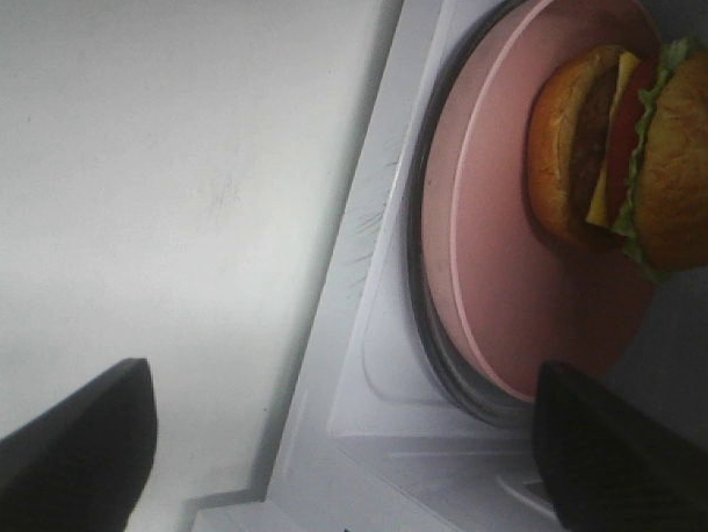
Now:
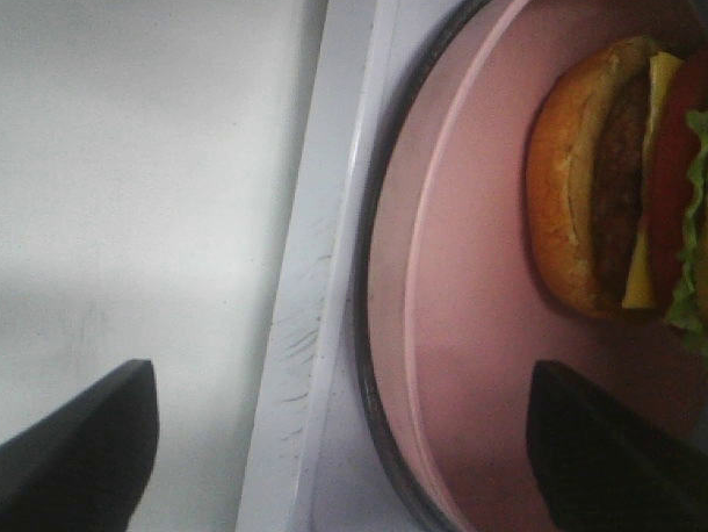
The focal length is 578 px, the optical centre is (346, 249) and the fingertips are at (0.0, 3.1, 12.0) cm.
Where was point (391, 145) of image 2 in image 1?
[444, 93]
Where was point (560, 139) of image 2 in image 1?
[555, 105]
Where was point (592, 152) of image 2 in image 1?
[576, 115]
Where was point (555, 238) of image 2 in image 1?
[545, 174]
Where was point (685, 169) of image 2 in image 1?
[634, 125]
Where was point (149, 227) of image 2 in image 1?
[270, 131]
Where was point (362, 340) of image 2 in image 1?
[412, 226]
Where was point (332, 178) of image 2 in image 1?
[401, 109]
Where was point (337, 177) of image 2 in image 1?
[405, 109]
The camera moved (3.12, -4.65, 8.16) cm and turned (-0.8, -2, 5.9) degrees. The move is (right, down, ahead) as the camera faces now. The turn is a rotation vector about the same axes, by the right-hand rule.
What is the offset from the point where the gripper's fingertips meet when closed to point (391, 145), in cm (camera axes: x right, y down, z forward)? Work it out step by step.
Match in image 1: (444, 93)
Lens distortion: small
Corrected for the turn = (444, 93) rotated by (0.8, 2, -5.9) degrees = (448, 73)
Shift in y = 73 - 145 = -72 px
Pixels from centre = 73 - 249 = -176 px
Depth = (focal length * move down - pixels from centre * move ahead) / shift = (578 * (-4.65) - (-176) * 8.16) / (-72) = (-2687.7 - (-1436.16)) / (-72) = -1251.54 / (-72) = 17.4 cm
Right of the camera = (x - centre x) * depth / focal length = (391 - 346) * 17.4 / 578 = 1.4 cm
Down from the camera = (y - centre y) * depth / focal length = (145 - 249) * 17.4 / 578 = -3.1 cm
Offset = (right, down, depth) - fingertips = (1.4, -3.1, 17.4) - (0.0, 3.1, 12.0) = (1.4, -6.2, 5.4) cm
Between the fingers? no
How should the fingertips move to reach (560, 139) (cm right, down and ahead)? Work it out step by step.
Match in image 1: (555, 105)
Lens distortion: small
Corrected for the turn = (555, 105) rotated by (0.8, 2, -5.9) degrees = (562, 72)
Shift in y = 72 - 139 = -67 px
Pixels from centre = 72 - 249 = -177 px
Depth = (focal length * move down - pixels from centre * move ahead) / shift = (578 * (-4.65) - (-177) * 8.16) / (-67) = (-2687.7 - (-1444.32)) / (-67) = -1243.38 / (-67) = 18.6 cm
Right of the camera = (x - centre x) * depth / focal length = (560 - 346) * 18.6 / 578 = 6.9 cm
Down from the camera = (y - centre y) * depth / focal length = (139 - 249) * 18.6 / 578 = -3.5 cm
Offset = (right, down, depth) - fingertips = (6.9, -3.5, 18.6) - (0.0, 3.1, 12.0) = (6.9, -6.6, 6.6) cm
Between the fingers? no
